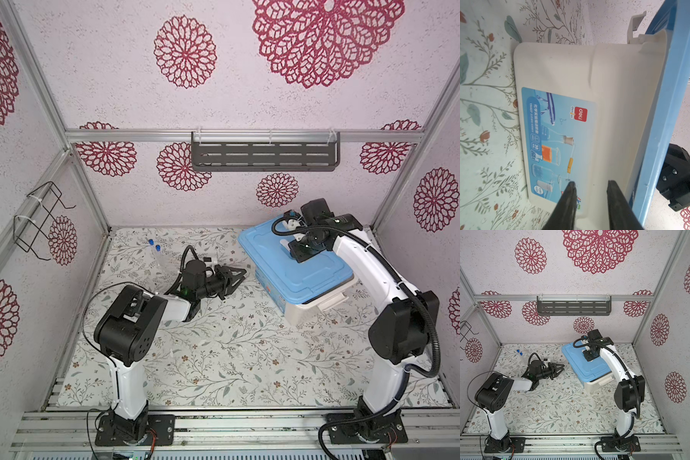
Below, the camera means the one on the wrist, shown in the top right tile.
Image-frame vertical shift to point the fingers at the big white tub at pixel <609, 89> = up
the big white tub at pixel <609, 89> distance along gripper axis (millimetres) = 67
the big white tub at pixel <609, 89> lateral offset from the jaws (millimetres) = 18 right
camera-to-blue sticker at pixel <558, 143> distance (millimetres) = 175
